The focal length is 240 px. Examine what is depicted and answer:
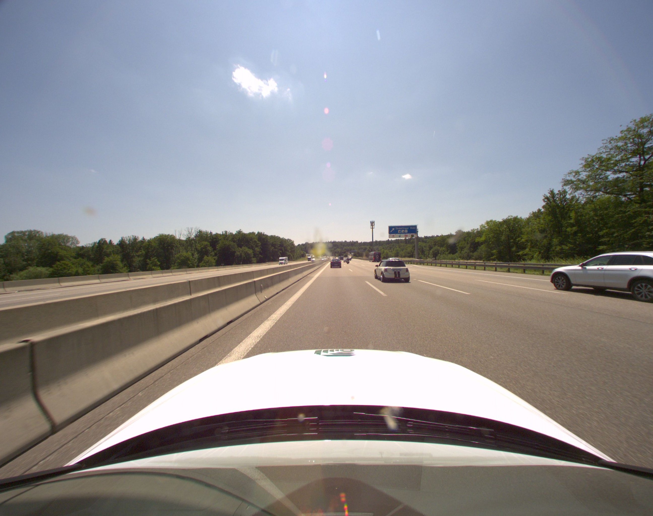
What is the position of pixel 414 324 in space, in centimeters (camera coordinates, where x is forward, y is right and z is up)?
(562, 191, -153)

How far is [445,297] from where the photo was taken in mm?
9085

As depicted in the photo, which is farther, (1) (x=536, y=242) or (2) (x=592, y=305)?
(1) (x=536, y=242)

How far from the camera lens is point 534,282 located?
14.2 m

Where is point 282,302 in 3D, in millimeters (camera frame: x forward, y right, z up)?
(8756, -1741, -1612)

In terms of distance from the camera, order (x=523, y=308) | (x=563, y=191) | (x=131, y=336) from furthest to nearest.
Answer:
(x=563, y=191), (x=523, y=308), (x=131, y=336)

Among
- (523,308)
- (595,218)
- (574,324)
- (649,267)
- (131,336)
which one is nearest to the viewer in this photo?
(131,336)

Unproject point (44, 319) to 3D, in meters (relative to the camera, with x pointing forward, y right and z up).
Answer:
(3.90, -4.57, -0.98)

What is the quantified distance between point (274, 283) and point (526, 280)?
15.7 meters

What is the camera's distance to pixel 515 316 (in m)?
6.21

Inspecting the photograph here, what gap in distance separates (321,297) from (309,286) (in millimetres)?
4277

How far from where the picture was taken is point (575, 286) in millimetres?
10195

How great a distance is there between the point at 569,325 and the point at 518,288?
24.4ft

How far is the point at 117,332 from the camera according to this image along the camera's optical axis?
9.88 ft

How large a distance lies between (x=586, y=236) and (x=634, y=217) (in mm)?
16136

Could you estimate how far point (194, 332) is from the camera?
4497mm

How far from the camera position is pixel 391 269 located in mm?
13834

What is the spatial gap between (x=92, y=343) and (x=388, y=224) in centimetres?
5911

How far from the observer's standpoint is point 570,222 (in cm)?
5341

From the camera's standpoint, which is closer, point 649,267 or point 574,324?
point 574,324

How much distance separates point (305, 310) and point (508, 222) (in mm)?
90192

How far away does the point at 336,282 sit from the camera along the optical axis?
15.4 meters

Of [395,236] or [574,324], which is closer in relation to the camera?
[574,324]
